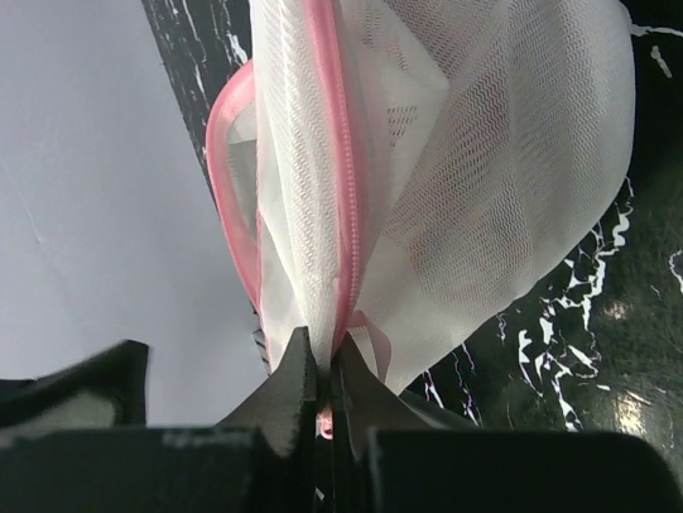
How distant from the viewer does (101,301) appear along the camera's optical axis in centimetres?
62.5

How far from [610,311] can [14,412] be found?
0.886ft

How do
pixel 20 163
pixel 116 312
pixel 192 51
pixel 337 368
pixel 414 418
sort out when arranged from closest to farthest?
1. pixel 414 418
2. pixel 337 368
3. pixel 192 51
4. pixel 20 163
5. pixel 116 312

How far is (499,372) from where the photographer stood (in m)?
0.288

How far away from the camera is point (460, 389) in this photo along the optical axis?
0.330m

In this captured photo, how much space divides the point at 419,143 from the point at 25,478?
12.3cm

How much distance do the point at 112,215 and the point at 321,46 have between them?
591 mm

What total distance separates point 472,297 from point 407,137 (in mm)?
62

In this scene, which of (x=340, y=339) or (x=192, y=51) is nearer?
(x=340, y=339)

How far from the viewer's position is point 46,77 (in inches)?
22.70

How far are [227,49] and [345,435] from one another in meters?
0.432

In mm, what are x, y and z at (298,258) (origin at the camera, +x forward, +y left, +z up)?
(113, 10, -1)

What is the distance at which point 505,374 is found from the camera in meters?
0.285

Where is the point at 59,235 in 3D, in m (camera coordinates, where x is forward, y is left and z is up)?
(0.596, 0.345, 0.025)

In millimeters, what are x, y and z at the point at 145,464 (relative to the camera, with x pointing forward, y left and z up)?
(32, 13, -14)

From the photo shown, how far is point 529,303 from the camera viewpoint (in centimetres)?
24.8

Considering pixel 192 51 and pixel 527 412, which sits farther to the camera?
pixel 192 51

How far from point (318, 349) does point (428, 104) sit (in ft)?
0.237

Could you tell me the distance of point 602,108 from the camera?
0.519 ft

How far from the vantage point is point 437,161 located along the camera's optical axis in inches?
5.76

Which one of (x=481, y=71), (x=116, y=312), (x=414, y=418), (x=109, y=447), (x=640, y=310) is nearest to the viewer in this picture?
(x=109, y=447)

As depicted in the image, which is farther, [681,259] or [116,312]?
[116,312]

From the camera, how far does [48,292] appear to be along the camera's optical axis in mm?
594
